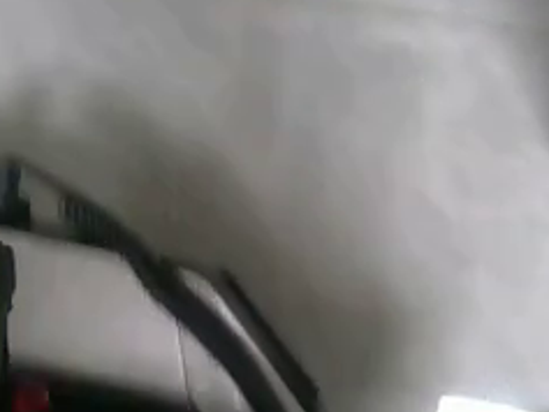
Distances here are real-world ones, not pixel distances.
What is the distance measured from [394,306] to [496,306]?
100 millimetres

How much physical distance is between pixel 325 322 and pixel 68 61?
38.7cm

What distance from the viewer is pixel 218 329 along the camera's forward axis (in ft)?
1.746

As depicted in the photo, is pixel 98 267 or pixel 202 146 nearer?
pixel 98 267

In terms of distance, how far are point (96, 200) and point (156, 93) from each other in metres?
0.128

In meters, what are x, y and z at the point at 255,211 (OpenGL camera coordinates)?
(-0.021, -0.007, -0.784)

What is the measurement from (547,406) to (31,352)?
0.513 metres

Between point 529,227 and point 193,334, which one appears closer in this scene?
point 193,334

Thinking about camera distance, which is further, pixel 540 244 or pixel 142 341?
pixel 540 244

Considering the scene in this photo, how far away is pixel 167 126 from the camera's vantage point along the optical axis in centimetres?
80.0

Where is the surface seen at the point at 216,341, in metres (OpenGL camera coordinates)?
(-0.042, -0.096, -0.528)

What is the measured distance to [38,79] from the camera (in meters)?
0.818

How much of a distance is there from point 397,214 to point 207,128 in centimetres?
21.4

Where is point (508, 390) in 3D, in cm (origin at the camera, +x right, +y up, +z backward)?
(23.5, -18.7, -75.6)

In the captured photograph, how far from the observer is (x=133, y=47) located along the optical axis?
31.79 inches

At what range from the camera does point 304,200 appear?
0.778 m

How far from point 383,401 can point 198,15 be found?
0.443m

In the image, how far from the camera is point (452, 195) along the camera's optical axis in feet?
2.497

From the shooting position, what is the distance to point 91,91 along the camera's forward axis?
31.95 inches

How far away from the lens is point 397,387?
77.0 centimetres

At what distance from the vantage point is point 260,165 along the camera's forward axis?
78.6cm
